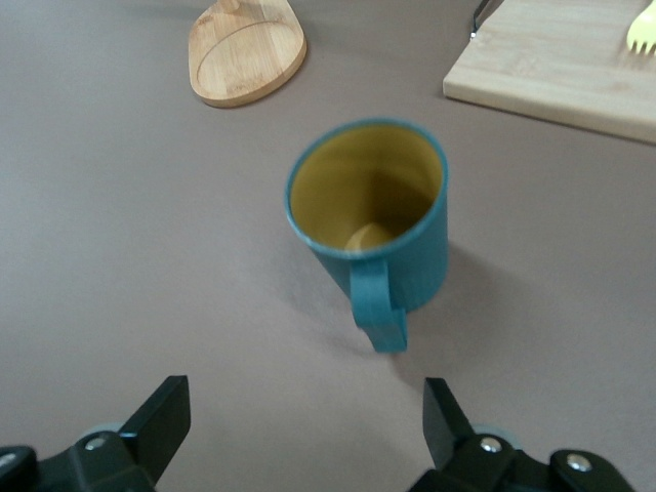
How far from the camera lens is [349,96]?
1.228 feet

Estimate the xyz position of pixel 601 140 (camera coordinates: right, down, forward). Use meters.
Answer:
(0.191, -0.078, 0.278)

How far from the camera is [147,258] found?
34.6 cm

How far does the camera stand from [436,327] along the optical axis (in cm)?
24.9

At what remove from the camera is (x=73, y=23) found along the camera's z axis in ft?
2.128

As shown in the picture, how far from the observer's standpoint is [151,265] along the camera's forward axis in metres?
0.341

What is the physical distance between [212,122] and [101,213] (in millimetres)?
144

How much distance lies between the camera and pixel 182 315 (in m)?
0.307

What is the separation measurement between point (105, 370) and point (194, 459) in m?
0.109

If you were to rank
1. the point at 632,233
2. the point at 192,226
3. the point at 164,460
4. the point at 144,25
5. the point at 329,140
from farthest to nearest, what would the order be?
1. the point at 144,25
2. the point at 192,226
3. the point at 632,233
4. the point at 329,140
5. the point at 164,460

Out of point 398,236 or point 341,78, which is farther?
point 341,78

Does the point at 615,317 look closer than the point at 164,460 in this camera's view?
No

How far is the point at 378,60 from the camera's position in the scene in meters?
0.386

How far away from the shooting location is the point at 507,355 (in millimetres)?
230

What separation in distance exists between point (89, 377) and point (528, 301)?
0.320 meters

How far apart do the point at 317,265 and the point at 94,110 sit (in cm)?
39.6

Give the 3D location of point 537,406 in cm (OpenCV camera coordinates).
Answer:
(11.2, 8.4, 21.3)

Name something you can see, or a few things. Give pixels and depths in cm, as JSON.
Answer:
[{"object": "cup", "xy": [373, 231], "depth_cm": 28.7}]
